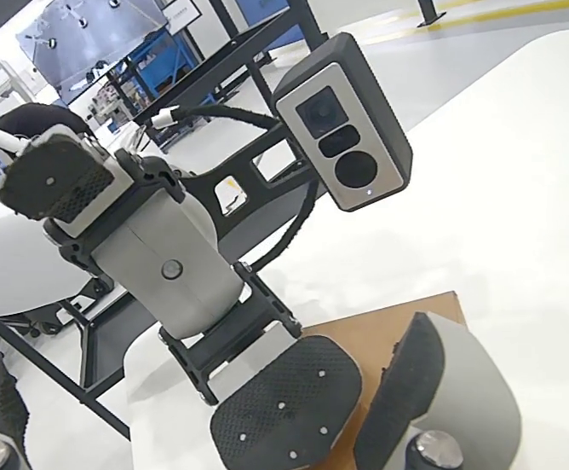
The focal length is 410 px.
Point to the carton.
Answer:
[382,340]

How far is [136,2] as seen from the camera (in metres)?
3.154

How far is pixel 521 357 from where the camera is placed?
0.736 feet

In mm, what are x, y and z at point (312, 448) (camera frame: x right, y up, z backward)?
(9, -72, -130)

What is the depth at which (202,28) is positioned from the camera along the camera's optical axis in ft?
11.468

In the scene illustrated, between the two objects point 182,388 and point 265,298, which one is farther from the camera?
point 182,388

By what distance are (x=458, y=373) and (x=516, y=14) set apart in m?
2.807

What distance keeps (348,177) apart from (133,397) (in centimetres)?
27.3

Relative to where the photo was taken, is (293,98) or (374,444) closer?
(374,444)

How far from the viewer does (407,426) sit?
81 millimetres

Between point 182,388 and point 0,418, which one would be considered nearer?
point 0,418

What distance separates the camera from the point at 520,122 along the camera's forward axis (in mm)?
396

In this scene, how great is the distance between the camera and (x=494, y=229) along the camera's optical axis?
30.8 cm

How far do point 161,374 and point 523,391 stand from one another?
0.889 ft

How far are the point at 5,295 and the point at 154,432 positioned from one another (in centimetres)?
15.3

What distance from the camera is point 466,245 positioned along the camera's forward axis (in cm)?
30.9

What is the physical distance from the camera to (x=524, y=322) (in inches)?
9.48

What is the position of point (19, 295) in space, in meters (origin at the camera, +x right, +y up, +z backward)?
(-0.194, -0.044, -0.272)
